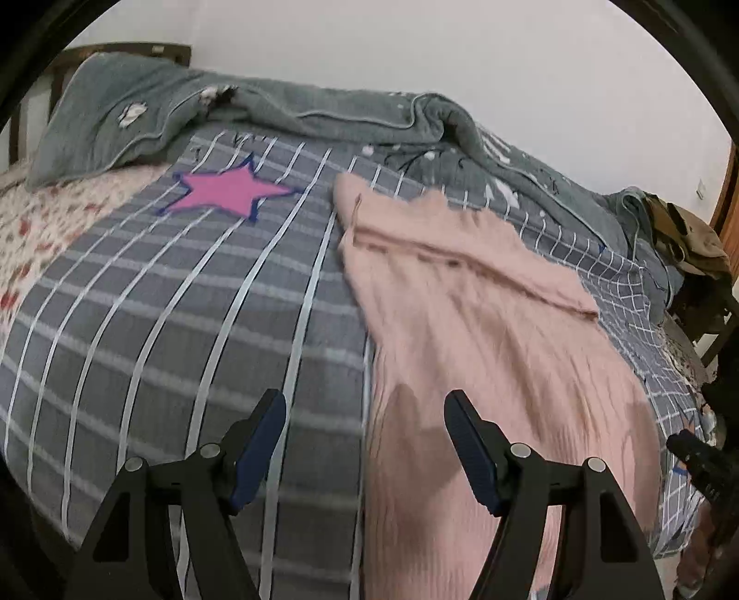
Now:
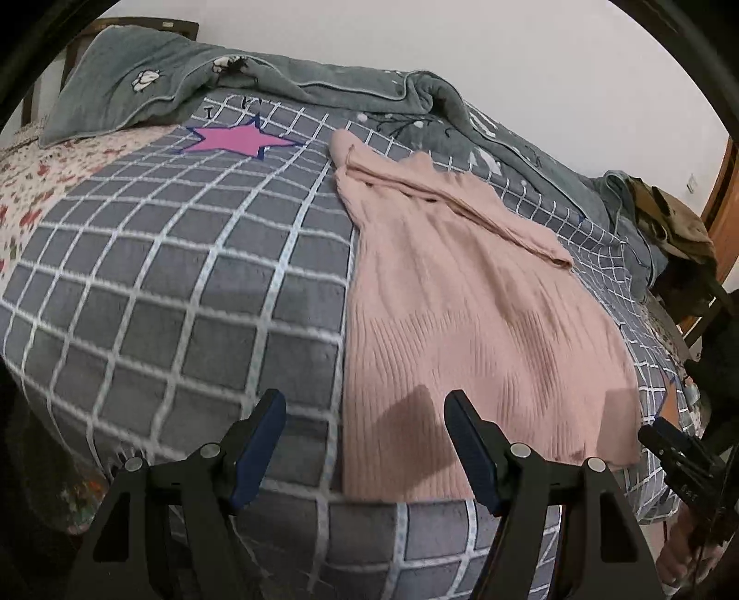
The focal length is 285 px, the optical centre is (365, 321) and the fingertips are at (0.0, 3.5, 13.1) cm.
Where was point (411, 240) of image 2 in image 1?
[432, 338]
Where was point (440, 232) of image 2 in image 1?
[464, 317]
